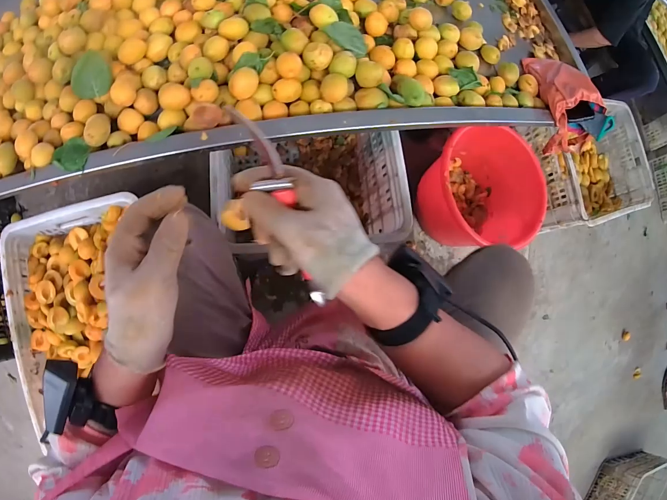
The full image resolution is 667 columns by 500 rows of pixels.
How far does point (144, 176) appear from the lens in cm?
80.2

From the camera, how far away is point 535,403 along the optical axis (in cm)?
28.1

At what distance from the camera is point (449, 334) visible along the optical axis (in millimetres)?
286

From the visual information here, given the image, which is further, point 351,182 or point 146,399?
point 351,182

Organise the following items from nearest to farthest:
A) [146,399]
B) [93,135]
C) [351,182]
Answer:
1. [146,399]
2. [93,135]
3. [351,182]

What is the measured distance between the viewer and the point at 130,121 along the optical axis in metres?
0.418

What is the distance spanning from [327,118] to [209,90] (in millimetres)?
164

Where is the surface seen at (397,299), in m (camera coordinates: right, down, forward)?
(0.052, 0.039, 0.281)

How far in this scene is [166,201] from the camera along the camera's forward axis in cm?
26.1

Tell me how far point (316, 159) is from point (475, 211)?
18.39 inches

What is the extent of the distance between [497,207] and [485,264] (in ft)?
1.769

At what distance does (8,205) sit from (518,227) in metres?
1.359

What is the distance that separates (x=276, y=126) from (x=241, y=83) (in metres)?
0.078

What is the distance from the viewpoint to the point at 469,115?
0.493m

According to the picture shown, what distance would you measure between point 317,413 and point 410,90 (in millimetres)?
425

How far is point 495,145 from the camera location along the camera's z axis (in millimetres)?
761

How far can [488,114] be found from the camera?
0.502m

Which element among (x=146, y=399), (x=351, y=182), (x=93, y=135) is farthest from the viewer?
(x=351, y=182)

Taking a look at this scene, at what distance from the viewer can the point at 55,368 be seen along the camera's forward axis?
21.0cm

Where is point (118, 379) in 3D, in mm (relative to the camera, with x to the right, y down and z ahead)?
(-165, 106, 230)

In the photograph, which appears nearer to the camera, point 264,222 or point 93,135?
point 264,222

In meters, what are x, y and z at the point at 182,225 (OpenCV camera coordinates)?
(-0.114, -0.018, 0.251)

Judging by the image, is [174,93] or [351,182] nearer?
[174,93]
